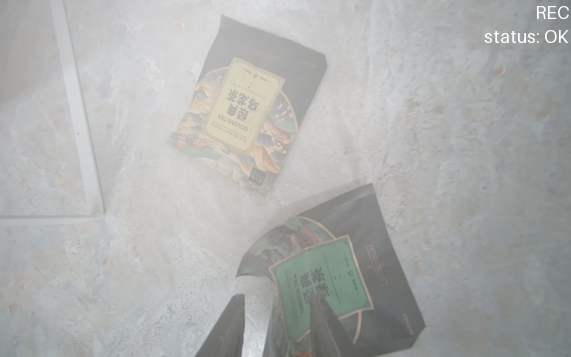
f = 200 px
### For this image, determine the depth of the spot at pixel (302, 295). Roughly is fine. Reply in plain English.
It's about 4 in away.

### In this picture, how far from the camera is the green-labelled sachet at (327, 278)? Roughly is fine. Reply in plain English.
It's 4 in away.

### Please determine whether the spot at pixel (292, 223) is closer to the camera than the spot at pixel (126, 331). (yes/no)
Yes

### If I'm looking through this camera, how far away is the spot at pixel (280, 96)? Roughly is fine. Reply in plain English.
5 in.

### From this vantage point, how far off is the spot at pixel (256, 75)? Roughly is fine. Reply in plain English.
5 in from the camera.

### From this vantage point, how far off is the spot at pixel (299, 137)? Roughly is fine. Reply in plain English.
The spot at pixel (299, 137) sits about 5 in away.

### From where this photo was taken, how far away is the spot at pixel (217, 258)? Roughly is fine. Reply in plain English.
5 in or so.

